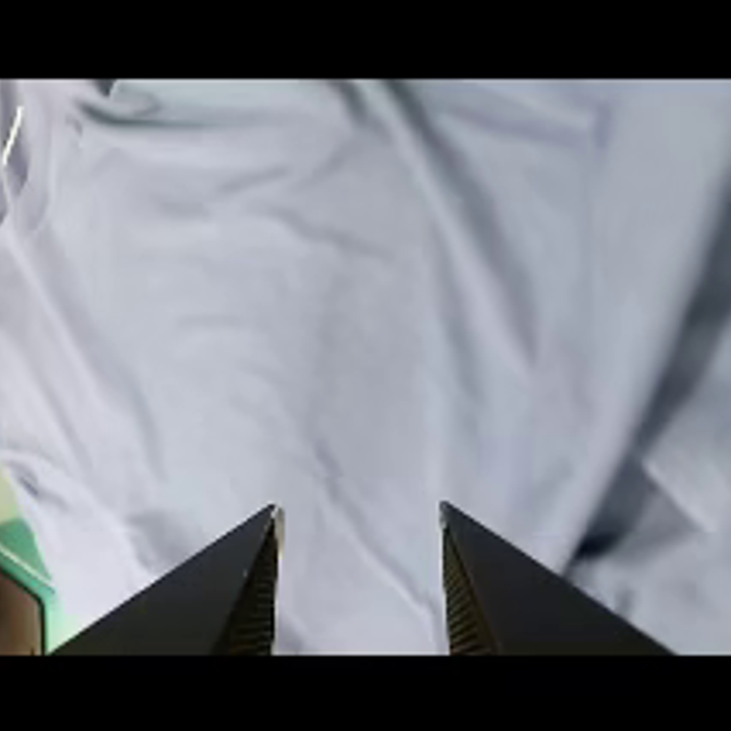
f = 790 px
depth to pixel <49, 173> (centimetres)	48.5
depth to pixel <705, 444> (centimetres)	29.0
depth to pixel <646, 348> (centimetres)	29.5
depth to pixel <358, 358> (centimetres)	37.1
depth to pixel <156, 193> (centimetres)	43.0
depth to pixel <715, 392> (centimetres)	28.4
